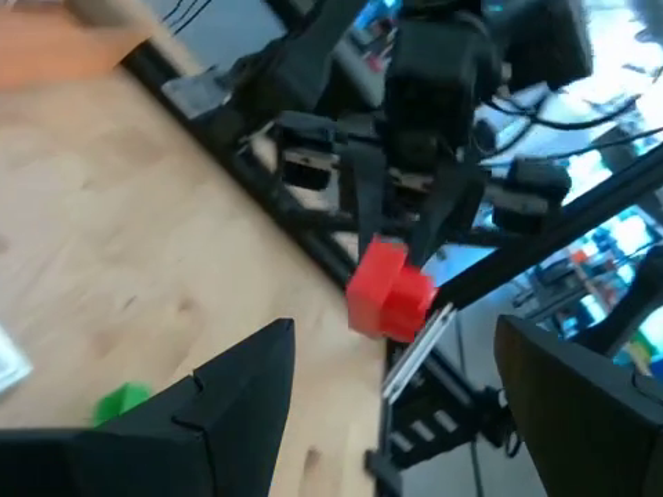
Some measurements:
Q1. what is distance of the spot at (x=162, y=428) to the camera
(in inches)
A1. 2.3 inches

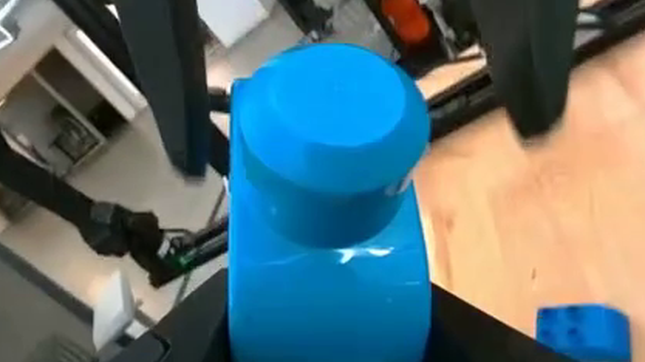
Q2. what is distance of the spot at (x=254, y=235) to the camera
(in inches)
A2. 3.1 inches

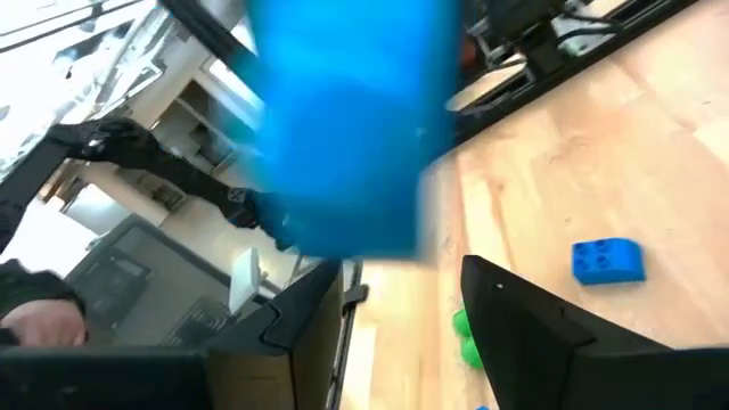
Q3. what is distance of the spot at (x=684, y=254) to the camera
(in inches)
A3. 10.8 inches

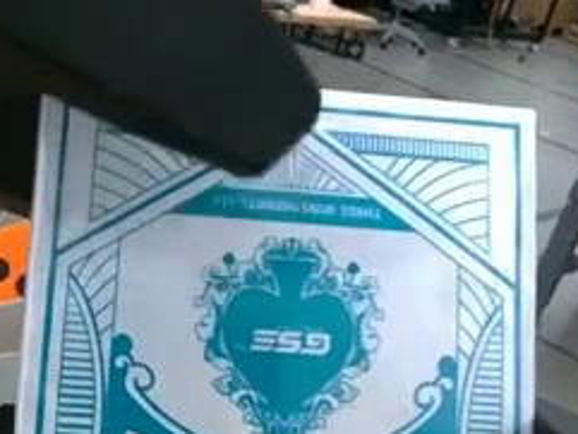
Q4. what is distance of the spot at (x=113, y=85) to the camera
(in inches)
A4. 2.8 inches

